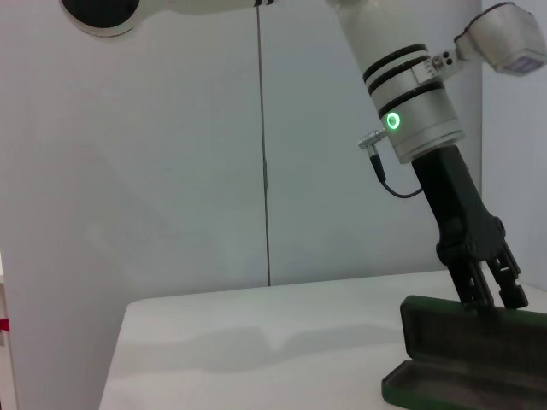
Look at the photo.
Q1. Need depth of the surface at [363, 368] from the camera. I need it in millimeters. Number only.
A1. 553

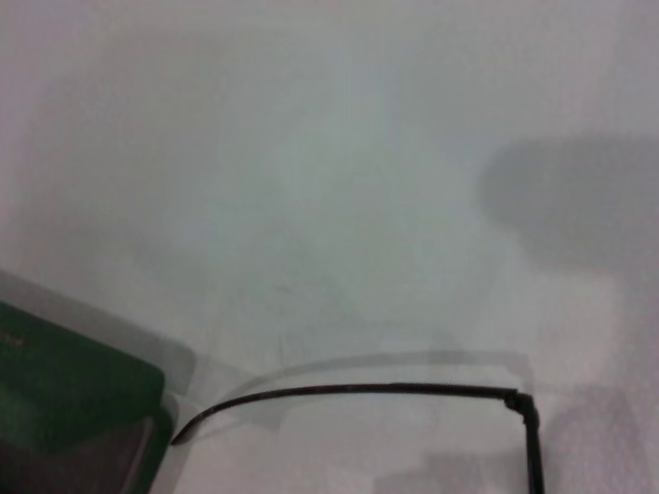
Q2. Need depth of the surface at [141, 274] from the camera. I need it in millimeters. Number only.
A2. 310

